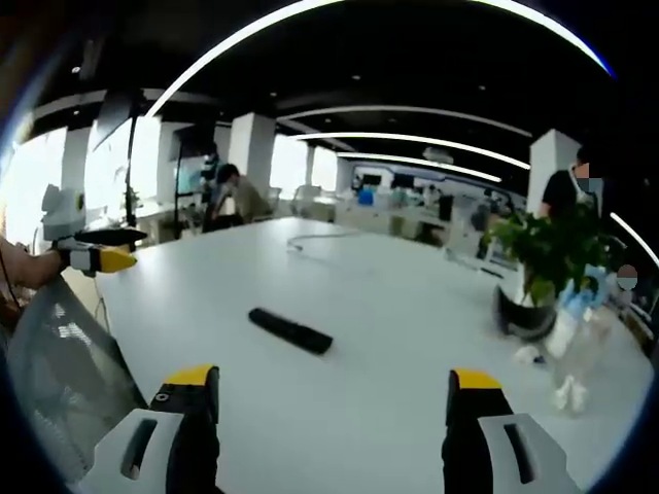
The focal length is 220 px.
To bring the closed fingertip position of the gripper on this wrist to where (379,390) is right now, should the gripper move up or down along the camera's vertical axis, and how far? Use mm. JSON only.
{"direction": "down", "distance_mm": 103}

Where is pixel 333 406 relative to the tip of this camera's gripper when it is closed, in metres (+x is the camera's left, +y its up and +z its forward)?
(0.009, -0.106, 0.086)

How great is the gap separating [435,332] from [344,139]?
5476mm

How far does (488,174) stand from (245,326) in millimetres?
5683

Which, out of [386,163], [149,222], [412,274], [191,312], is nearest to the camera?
[191,312]

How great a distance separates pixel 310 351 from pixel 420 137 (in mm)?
4614

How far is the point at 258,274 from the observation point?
0.528m

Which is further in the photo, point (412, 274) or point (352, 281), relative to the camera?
point (412, 274)

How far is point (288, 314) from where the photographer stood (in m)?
0.383

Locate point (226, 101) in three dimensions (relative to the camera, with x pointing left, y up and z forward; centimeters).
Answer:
(168.1, 263.5, 247.4)

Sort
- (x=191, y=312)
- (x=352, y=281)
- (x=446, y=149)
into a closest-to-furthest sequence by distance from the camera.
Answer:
1. (x=191, y=312)
2. (x=352, y=281)
3. (x=446, y=149)

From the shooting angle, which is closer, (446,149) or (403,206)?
(403,206)

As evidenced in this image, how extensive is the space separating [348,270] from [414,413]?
1.462ft

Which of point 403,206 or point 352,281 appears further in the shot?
point 403,206

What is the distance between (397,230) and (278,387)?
295.4 cm

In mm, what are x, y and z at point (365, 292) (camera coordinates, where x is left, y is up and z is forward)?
(-78, -63, 491)

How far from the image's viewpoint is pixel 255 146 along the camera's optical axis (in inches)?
125.83

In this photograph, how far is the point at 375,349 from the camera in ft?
1.034

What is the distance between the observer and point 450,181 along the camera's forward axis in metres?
4.410

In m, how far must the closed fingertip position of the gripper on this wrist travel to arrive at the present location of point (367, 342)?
0.218

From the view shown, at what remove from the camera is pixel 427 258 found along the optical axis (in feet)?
2.662

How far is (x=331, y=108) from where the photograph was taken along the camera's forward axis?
292.9cm

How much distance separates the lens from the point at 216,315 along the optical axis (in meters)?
0.345

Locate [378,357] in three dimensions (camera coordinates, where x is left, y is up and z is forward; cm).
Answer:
(-7.0, -13.7, 29.8)

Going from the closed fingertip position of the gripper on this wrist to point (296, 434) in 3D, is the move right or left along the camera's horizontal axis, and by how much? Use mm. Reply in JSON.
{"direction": "left", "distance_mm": 47}

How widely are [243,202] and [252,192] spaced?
0.136m

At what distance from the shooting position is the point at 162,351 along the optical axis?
0.233m
